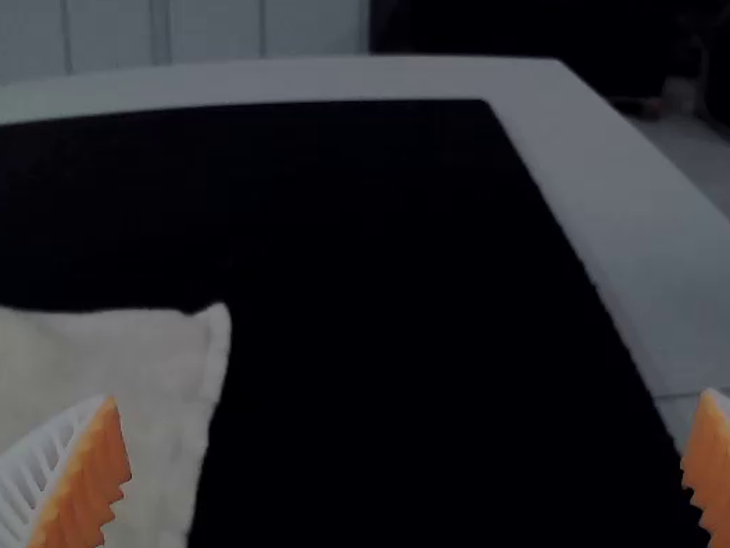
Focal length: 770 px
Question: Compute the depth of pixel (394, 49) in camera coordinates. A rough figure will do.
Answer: 3.6 m

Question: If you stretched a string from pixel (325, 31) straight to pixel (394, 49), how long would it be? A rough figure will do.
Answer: 0.4 m

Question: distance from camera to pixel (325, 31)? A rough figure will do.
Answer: 3.2 m

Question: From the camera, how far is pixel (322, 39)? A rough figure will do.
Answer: 3.3 m

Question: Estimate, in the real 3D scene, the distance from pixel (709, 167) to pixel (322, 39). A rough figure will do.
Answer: 1.7 m

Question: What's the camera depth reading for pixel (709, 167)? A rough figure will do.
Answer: 2.7 m

